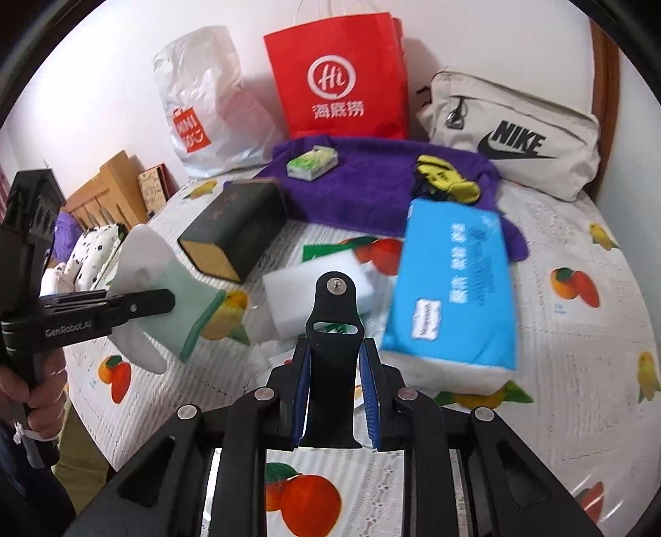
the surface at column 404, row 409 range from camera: 7.3 centimetres
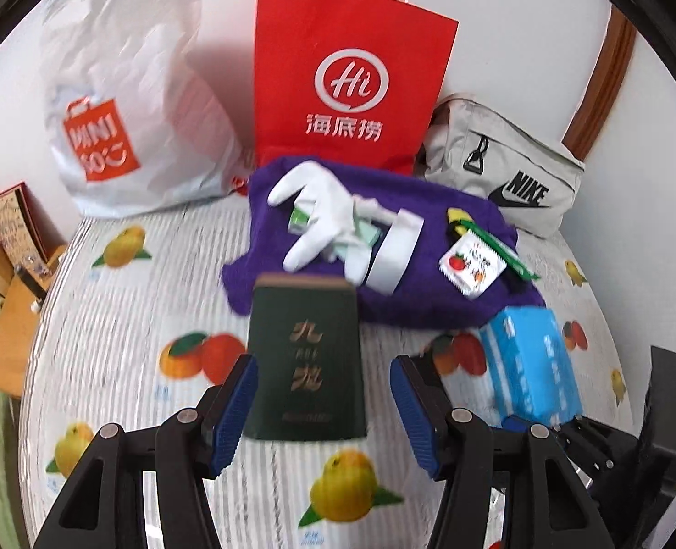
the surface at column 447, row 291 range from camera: 30.7 centimetres
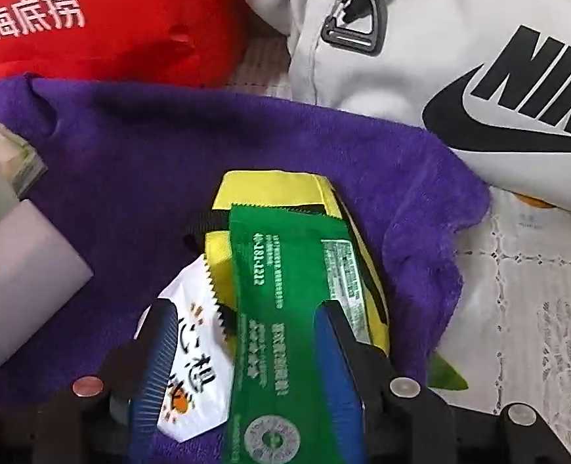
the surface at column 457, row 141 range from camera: 19.2 centimetres
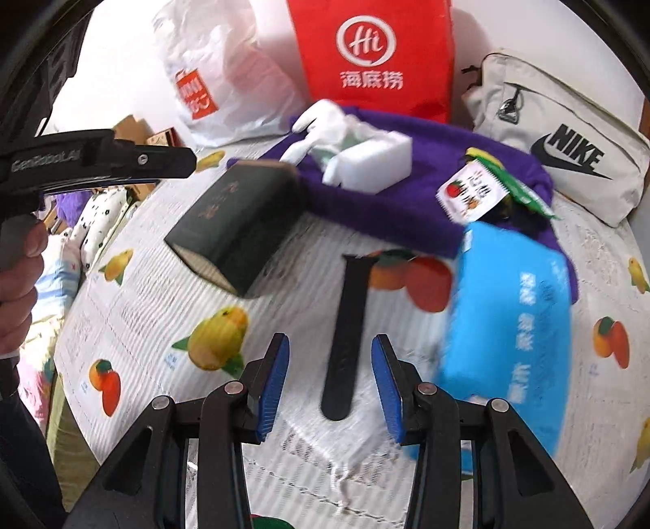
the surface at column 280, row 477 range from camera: 12.7 centimetres
